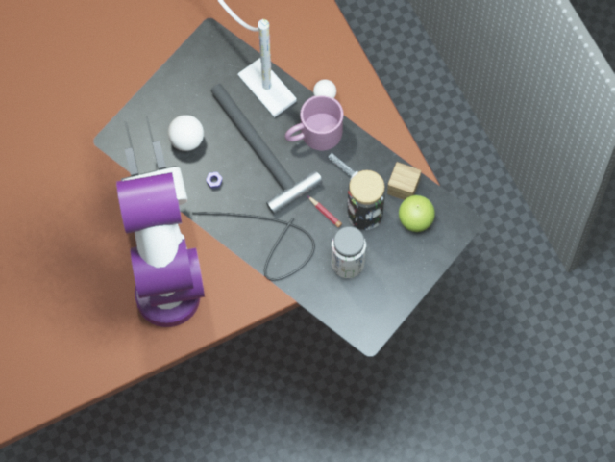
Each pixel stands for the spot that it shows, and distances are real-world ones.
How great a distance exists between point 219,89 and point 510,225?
903 millimetres

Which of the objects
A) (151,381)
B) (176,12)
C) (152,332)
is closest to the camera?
(152,332)

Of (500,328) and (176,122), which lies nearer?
(176,122)

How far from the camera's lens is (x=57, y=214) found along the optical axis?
3.532m

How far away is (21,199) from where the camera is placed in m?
3.543

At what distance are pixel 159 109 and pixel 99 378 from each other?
54.3 cm

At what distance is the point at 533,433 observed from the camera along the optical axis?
158.56 inches

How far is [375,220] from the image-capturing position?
3.482 m

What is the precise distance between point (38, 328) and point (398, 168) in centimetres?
72.4

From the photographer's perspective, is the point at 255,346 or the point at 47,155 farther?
the point at 255,346

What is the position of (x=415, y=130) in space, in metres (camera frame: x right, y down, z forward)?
(0.245, -0.228, 4.284)

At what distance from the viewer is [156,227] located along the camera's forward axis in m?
3.234

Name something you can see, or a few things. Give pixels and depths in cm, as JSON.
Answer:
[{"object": "block", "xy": [404, 181], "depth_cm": 350.0}]

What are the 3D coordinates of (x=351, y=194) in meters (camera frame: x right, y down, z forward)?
(0.079, -0.065, 3.408)

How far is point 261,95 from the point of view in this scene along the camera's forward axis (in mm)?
3601

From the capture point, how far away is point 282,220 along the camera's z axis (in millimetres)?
3520

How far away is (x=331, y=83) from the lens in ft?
11.764

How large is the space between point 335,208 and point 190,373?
28.19 inches
